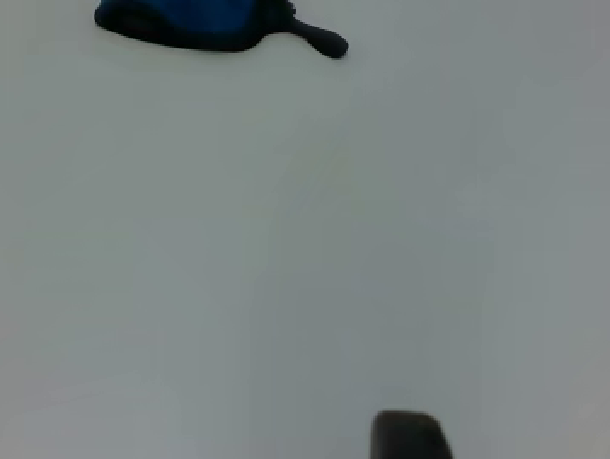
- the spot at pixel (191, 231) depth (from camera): 21.3 in
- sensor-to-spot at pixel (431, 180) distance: 22.5 in
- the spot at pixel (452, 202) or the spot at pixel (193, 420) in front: The spot at pixel (193, 420)
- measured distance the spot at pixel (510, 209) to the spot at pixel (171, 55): 8.3 in
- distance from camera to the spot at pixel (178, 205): 21.6 in
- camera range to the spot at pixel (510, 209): 22.3 in
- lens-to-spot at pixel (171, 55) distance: 23.6 in
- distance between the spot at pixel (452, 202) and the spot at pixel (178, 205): 5.8 in
